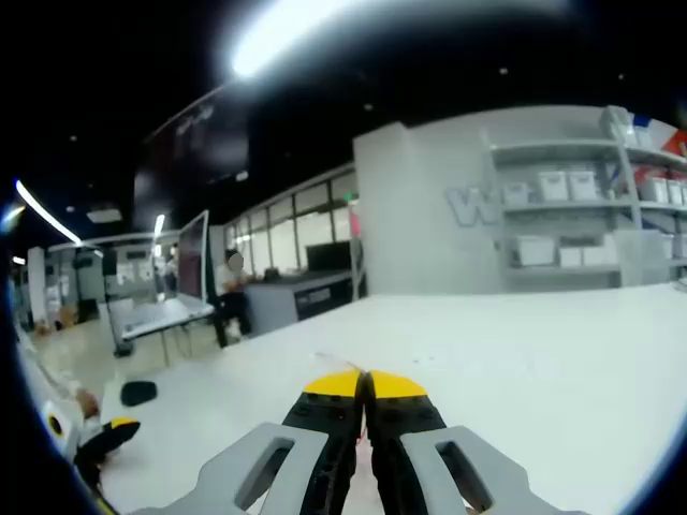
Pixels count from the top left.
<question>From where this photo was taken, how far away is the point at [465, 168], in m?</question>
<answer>2.299 metres</answer>
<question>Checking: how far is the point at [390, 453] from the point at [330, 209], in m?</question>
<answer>3.985 metres</answer>
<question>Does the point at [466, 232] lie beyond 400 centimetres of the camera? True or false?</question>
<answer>false</answer>
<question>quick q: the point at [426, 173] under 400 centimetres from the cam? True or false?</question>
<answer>true</answer>
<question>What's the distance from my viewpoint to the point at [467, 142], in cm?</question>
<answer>222.3 centimetres</answer>
